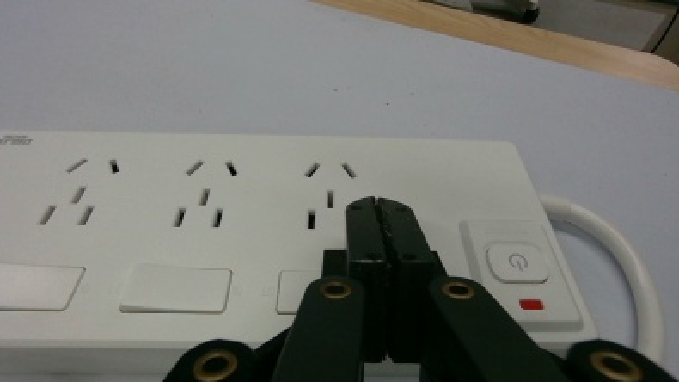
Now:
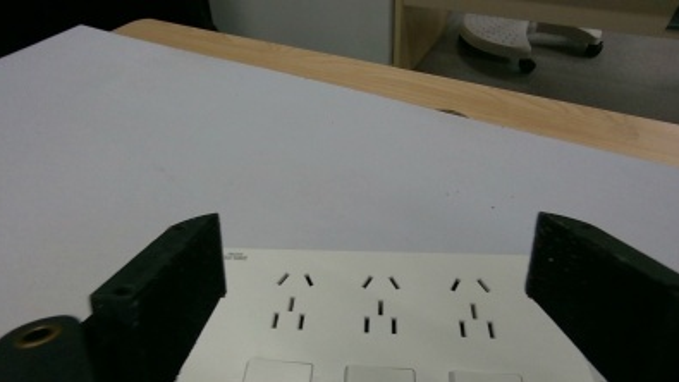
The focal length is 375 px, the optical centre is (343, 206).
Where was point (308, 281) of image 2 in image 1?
[112, 167]
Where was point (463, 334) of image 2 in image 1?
[310, 226]
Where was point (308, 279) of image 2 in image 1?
[113, 165]
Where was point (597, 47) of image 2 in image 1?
[534, 13]
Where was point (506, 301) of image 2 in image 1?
[375, 188]
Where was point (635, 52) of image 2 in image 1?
[568, 21]
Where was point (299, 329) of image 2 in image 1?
[81, 225]
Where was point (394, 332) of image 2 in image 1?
[216, 226]
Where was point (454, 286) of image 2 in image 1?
[311, 171]
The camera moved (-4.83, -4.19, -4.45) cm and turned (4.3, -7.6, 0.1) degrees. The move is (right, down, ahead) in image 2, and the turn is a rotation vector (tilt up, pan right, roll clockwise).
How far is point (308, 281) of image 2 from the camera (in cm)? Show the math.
In image 1: (112, 167)
Lens distortion: small
Corrected for the turn = (112, 167) rotated by (-4.3, 7.6, -0.1) degrees = (177, 197)
Shift in x = 177 - 308 = -131 px
Pixels from centre = 177 - 343 = -166 px
Depth = (focal length × move right - pixels from centre × move ahead) / shift = (375 × (-4.83) - (-166) × (-4.45)) / (-131) = (-1811.25 - 738.7) / (-131) = -2549.95 / (-131) = 19.5 cm
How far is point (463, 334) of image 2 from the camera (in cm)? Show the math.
In image 1: (310, 226)
Lens distortion: small
Corrected for the turn = (310, 226) rotated by (-4.3, 7.6, -0.1) degrees = (360, 254)
Shift in x = 360 - 463 = -103 px
Pixels from centre = 360 - 343 = 17 px
Depth = (focal length × move right - pixels from centre × move ahead) / shift = (375 × (-4.83) - 17 × (-4.45)) / (-103) = (-1811.25 - (-75.65)) / (-103) = -1735.6 / (-103) = 16.9 cm
